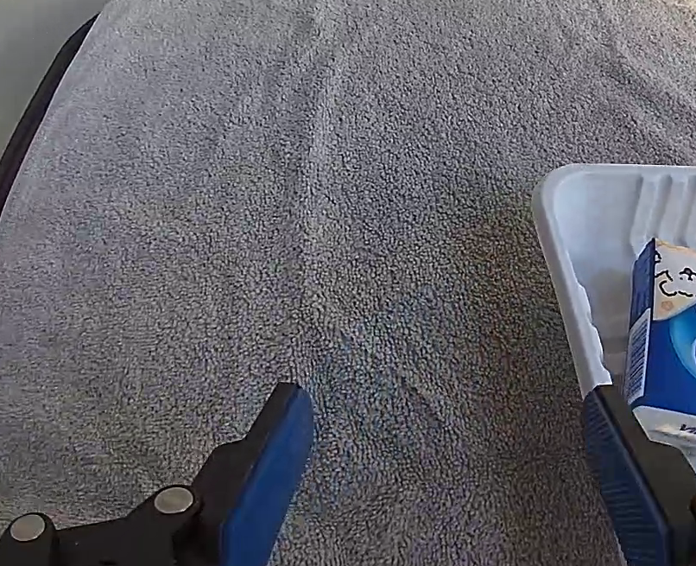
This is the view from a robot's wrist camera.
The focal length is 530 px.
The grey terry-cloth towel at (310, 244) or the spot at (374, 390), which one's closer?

the spot at (374, 390)

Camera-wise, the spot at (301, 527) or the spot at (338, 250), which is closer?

the spot at (301, 527)

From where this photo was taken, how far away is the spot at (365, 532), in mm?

157 millimeters

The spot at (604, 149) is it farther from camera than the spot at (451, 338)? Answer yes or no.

yes

